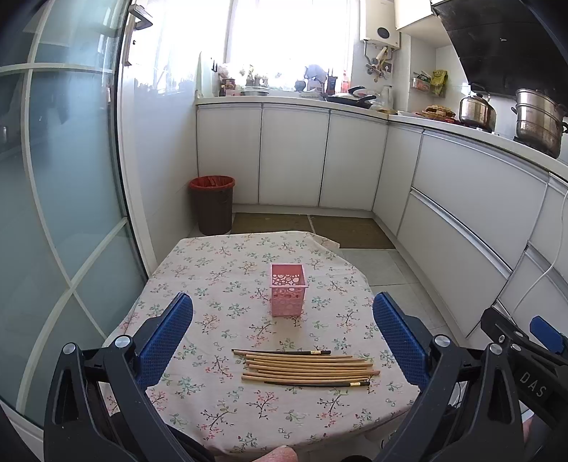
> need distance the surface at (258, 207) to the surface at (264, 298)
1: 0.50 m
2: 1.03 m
2
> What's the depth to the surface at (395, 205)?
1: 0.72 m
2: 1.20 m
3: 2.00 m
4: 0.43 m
2
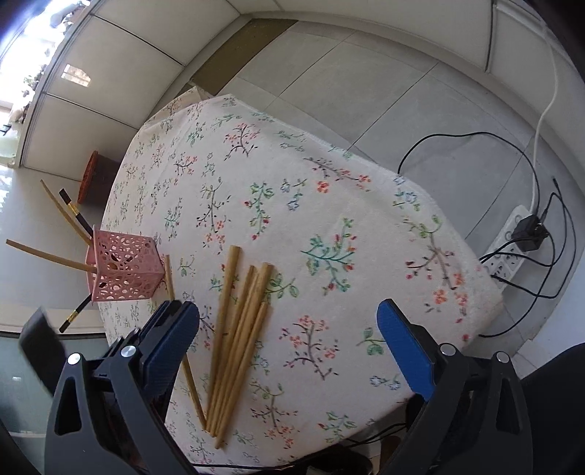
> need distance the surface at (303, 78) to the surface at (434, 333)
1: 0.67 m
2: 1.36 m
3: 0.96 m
1
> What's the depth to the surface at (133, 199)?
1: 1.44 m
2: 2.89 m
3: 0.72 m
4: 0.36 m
4
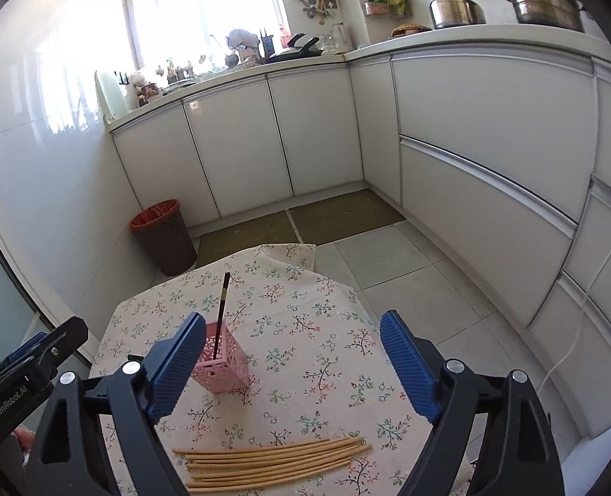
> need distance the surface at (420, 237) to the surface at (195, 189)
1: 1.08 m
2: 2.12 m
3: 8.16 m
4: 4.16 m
1
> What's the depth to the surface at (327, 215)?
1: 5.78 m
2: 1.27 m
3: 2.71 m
2
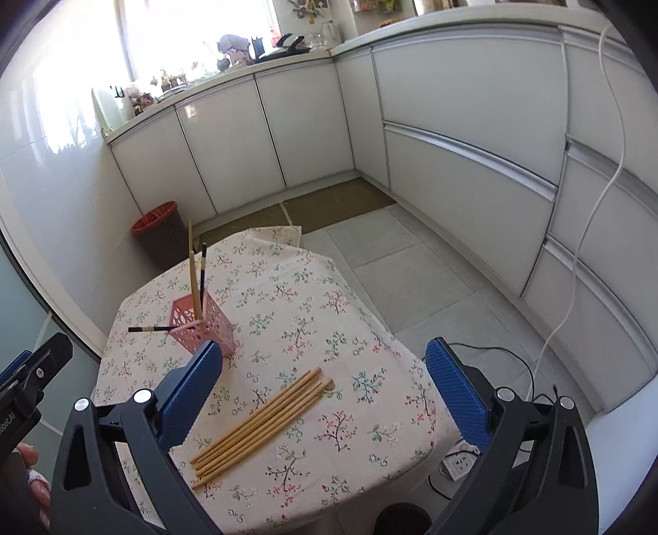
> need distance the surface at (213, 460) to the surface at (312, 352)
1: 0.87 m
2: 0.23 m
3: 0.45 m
2
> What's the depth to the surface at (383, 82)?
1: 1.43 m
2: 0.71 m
2
